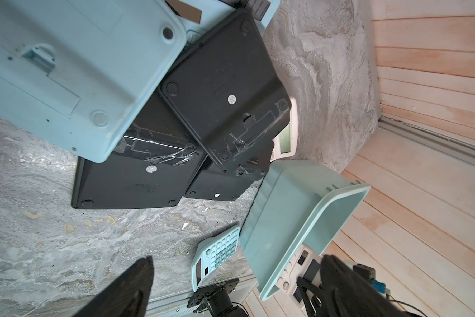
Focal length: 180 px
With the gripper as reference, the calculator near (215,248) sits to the left.
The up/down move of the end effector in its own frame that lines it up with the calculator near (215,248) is 262 millimeters down.
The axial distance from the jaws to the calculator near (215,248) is 219 millimeters.
